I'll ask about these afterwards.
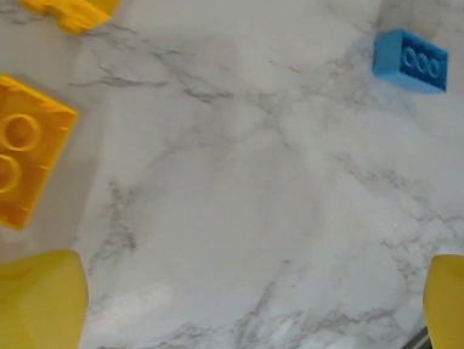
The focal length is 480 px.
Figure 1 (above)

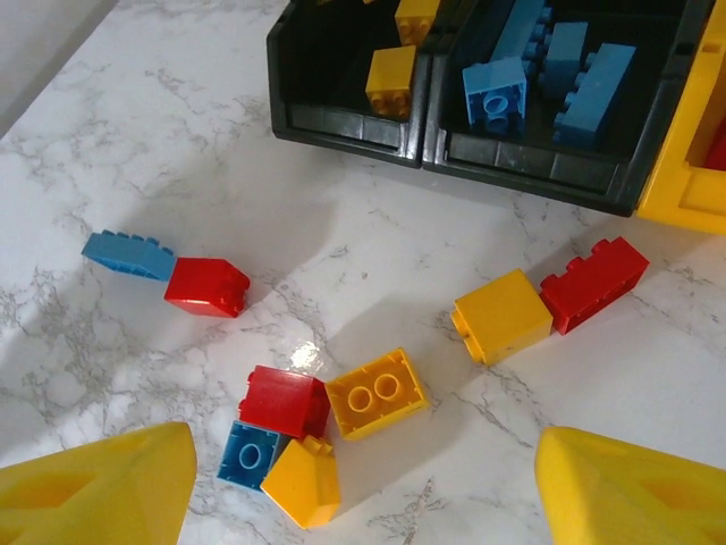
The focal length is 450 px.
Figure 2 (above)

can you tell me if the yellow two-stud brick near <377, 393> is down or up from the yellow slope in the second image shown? Up
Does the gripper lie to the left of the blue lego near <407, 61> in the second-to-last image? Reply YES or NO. YES
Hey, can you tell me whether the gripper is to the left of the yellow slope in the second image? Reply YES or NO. NO
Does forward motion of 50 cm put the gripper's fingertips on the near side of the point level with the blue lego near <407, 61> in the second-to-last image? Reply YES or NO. NO
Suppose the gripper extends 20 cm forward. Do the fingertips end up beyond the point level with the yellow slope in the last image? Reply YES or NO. YES
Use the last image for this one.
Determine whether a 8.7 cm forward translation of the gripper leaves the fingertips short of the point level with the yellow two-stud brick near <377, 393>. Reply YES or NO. YES
